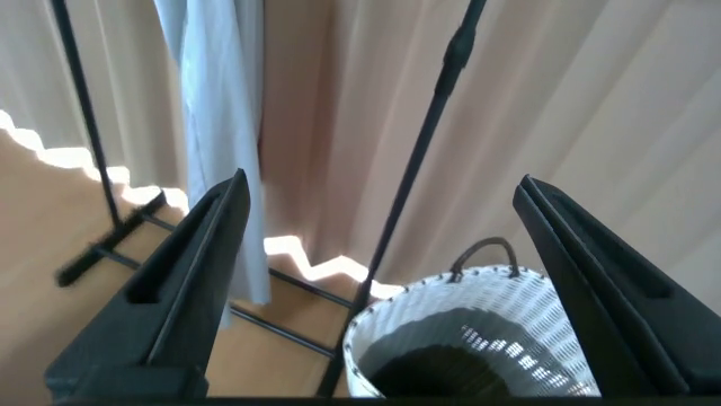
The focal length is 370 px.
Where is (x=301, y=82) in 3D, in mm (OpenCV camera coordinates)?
(-125, -264, 810)

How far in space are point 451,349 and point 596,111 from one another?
0.572 meters

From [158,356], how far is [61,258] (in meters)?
1.154

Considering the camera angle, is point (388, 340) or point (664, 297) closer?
point (664, 297)

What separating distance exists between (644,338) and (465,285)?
2.041 feet

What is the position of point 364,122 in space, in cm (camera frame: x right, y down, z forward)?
(1.5, -18.2, 83.5)

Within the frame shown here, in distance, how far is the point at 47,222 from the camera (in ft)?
3.349

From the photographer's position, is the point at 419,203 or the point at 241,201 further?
the point at 419,203

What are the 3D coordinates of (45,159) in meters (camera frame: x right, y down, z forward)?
(-1.006, -0.138, 1.168)

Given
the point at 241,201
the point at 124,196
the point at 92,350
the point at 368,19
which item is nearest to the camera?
the point at 92,350

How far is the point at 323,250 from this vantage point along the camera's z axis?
3.751 feet

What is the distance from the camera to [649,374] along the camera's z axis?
0.084 metres

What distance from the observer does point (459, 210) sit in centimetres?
91.1

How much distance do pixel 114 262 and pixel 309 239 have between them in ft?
1.738

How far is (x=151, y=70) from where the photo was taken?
851 millimetres

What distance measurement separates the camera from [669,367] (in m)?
0.080

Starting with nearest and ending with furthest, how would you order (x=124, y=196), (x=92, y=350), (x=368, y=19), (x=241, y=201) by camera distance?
(x=92, y=350), (x=241, y=201), (x=368, y=19), (x=124, y=196)

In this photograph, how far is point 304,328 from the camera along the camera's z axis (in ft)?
3.166

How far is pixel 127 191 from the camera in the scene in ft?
3.802

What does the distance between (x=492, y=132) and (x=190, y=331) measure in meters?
0.758

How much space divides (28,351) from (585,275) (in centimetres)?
109.3

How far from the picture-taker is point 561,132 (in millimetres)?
728

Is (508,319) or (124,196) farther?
(124,196)
